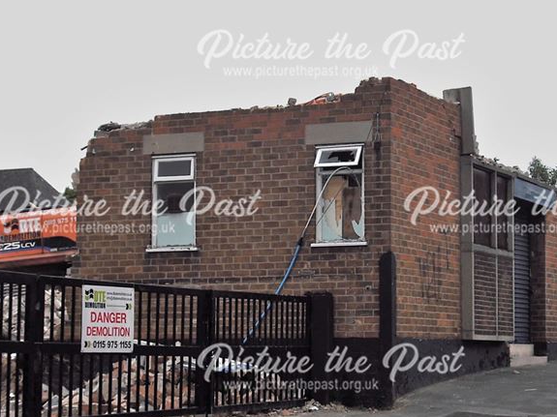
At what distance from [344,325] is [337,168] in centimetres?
268

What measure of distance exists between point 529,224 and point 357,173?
6692mm

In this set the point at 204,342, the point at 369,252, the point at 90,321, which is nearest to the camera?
the point at 90,321

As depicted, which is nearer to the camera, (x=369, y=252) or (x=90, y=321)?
(x=90, y=321)

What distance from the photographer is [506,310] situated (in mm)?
21697

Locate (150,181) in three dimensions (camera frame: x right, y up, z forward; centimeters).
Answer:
(-234, 50, 2011)

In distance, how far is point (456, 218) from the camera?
66.4ft

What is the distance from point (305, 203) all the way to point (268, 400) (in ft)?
12.2

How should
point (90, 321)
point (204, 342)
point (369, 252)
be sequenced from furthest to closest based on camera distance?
point (369, 252) > point (204, 342) > point (90, 321)

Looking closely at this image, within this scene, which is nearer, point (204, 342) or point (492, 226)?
point (204, 342)

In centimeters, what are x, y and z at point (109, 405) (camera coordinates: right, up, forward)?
(-207, -243, 1349)

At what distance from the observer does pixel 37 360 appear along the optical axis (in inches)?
467

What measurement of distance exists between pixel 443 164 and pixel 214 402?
266 inches

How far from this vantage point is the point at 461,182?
67.1 ft

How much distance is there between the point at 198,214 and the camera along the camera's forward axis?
19644mm

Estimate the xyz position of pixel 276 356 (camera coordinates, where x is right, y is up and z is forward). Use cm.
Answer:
(-3, -229, 1684)

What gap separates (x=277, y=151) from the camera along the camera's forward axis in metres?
19.1

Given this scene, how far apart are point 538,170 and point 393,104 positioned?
1931 inches

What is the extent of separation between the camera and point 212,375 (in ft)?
51.5

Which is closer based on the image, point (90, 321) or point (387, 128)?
point (90, 321)

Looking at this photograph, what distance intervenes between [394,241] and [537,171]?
162 ft

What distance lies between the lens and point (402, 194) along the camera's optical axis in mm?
18480

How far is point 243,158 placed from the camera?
63.6 feet
